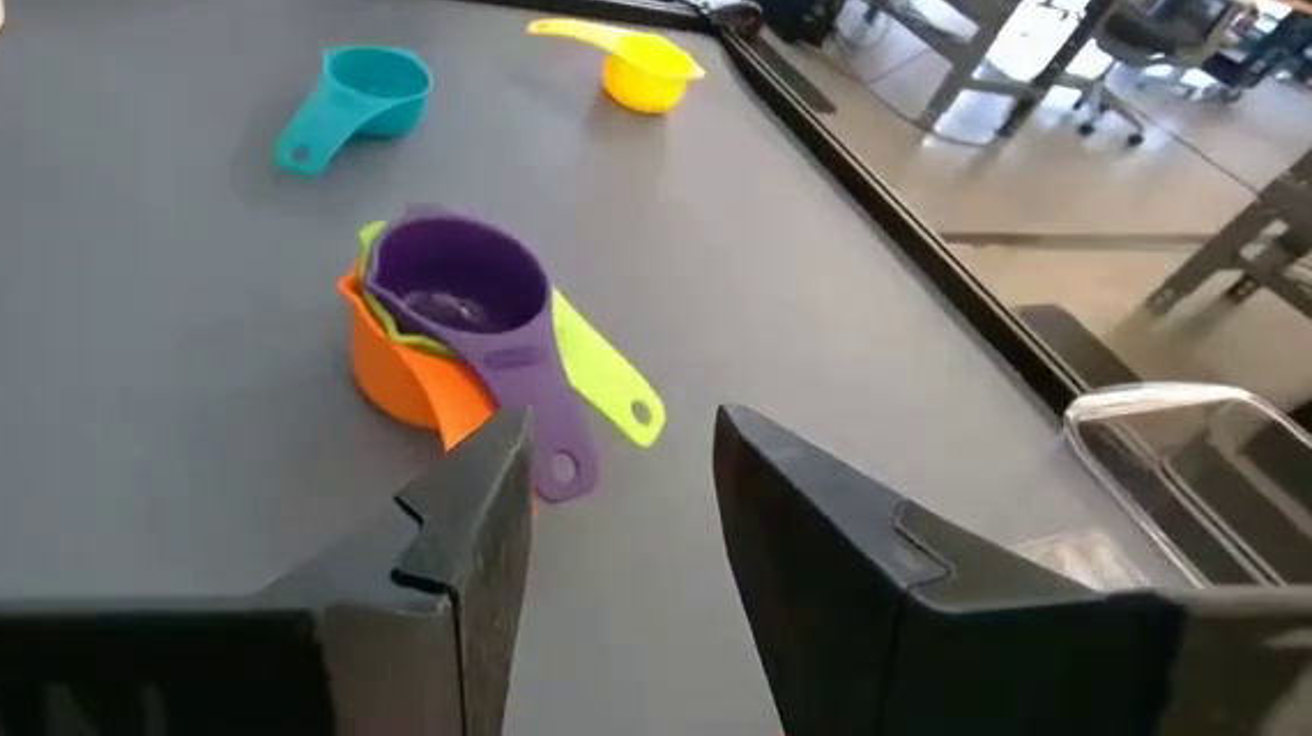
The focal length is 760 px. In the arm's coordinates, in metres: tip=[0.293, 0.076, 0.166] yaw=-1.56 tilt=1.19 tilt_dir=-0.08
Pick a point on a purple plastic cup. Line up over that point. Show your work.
Purple plastic cup: at (454, 277)
Going straight down, the gripper lands: below the image
Gap right in the image ≈ -0.032 m
Gap up in the image ≈ 0.195 m
Image right, in the arm's axes = (cos(yaw), sin(yaw)) = (cos(-1.56), sin(-1.56)) = (0.011, -1.000)
Image up, in the arm's axes = (-sin(yaw), cos(yaw)) = (1.000, 0.011)
Move = gap right * image right + gap up * image up = -0.032 * (0.011, -1.000) + 0.195 * (1.000, 0.011) = (0.195, 0.034) m
New position = tip + move = (0.293, 0.076) + (0.195, 0.034) = (0.488, 0.110) m
Distance to move = sqrt(0.195^2 + 0.034^2) = 0.198 m
Lined up to begin with (within 0.02 m)? 0.198 >= 0.02, so no
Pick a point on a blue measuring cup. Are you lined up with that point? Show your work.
Blue measuring cup: at (369, 102)
Going straight down, the gripper lands: below the image
Gap right in the image ≈ -0.097 m
Gap up in the image ≈ 0.331 m
Image right, in the arm's axes = (cos(yaw), sin(yaw)) = (cos(-1.56), sin(-1.56)) = (0.011, -1.000)
Image up, in the arm's axes = (-sin(yaw), cos(yaw)) = (1.000, 0.011)
Move = gap right * image right + gap up * image up = -0.097 * (0.011, -1.000) + 0.331 * (1.000, 0.011) = (0.330, 0.101) m
New position = tip + move = (0.293, 0.076) + (0.330, 0.101) = (0.623, 0.177) m
Distance to move = sqrt(0.330^2 + 0.101^2) = 0.345 m
Lined up (within 0.02 m)? 0.345 >= 0.02, so no
